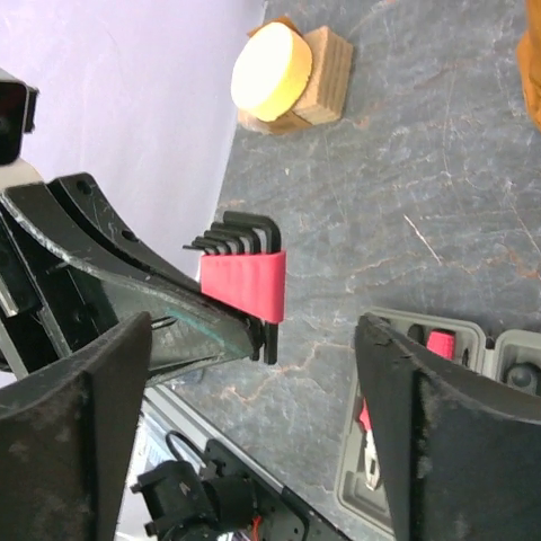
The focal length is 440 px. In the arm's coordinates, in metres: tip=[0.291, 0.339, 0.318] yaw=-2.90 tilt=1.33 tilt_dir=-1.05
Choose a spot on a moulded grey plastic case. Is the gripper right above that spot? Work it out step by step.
Moulded grey plastic case: pixel (516, 346)
Where the gripper would land: (534, 371)
Error right in the picture ≈ -0.012 m
Error up in the picture ≈ 0.022 m
Picture right, in the arm's axes = (cos(yaw), sin(yaw)) = (cos(-2.90), sin(-2.90)) = (-0.971, -0.239)
Picture up, in the arm's axes = (-sin(yaw), cos(yaw)) = (0.239, -0.971)
Move = error right × picture right + error up × picture up = -0.012 × (-0.971, -0.239) + 0.022 × (0.239, -0.971) = (0.017, -0.018) m
Target = tip + move = (0.291, 0.339) + (0.017, -0.018) = (0.308, 0.321) m
Length of the move = √(0.017² + (-0.018)²) = 0.025 m
Lined up (within 0.02 m)? 0.025 ≥ 0.02, so no
